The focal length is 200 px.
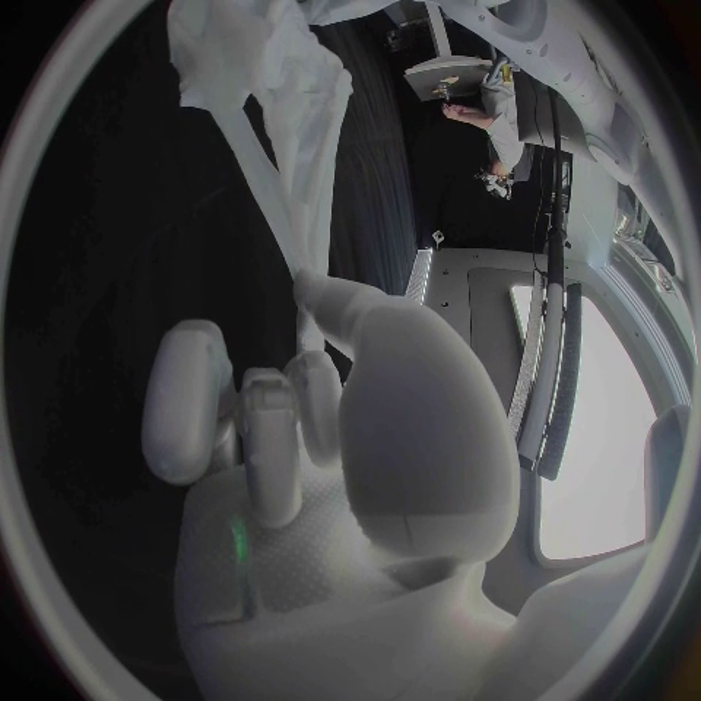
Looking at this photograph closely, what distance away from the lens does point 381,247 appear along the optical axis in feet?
4.548

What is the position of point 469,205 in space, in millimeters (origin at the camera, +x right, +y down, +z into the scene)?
(1562, -1449, 1924)

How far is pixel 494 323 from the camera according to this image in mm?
1555

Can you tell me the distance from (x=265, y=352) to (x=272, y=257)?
0.802 feet

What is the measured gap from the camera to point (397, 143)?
1.560 m

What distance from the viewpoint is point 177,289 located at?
34.9 centimetres

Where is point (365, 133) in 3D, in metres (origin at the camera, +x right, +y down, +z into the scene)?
(0.141, -1.151, 1.007)

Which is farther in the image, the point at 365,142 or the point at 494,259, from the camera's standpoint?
the point at 494,259

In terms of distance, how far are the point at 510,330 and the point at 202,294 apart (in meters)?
2.157

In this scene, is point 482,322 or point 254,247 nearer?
point 254,247

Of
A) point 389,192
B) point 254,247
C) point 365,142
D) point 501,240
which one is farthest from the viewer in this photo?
point 501,240

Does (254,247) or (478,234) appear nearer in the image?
(254,247)

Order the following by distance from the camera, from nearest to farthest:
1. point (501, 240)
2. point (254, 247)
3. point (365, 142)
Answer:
point (254, 247) → point (365, 142) → point (501, 240)

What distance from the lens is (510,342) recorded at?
139.1 centimetres

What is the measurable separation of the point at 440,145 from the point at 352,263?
192.5cm

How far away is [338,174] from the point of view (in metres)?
0.830

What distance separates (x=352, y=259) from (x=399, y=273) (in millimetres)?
907

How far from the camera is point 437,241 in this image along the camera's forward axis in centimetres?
236.2

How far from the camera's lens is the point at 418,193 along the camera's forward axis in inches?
82.15

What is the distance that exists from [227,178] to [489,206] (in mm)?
2763

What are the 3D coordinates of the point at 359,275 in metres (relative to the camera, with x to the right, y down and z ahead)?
(0.091, -0.351, 1.129)

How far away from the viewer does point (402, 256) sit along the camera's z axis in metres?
1.853

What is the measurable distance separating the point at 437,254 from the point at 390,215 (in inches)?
49.04
